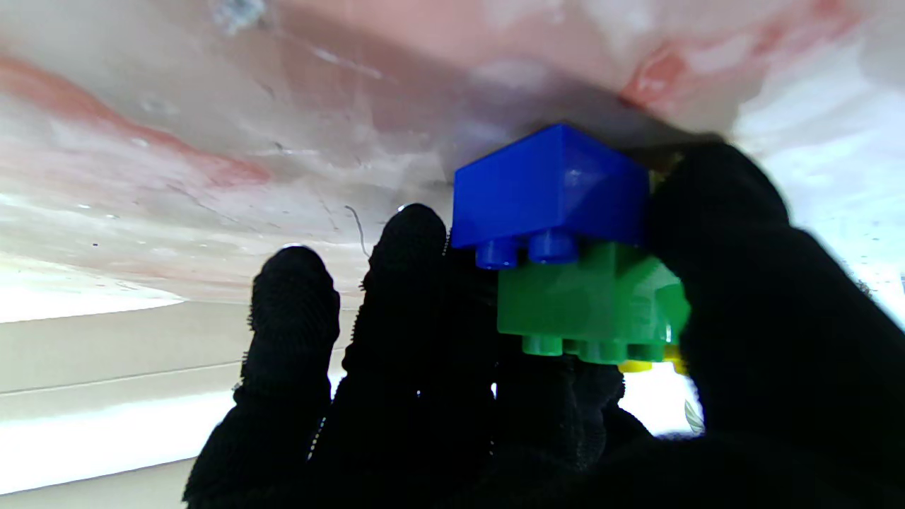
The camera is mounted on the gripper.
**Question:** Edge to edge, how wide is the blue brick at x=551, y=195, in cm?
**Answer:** 2.5 centimetres

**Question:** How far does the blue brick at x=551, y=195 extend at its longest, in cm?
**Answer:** 4.1 centimetres

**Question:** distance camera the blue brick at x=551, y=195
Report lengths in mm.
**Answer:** 70 millimetres

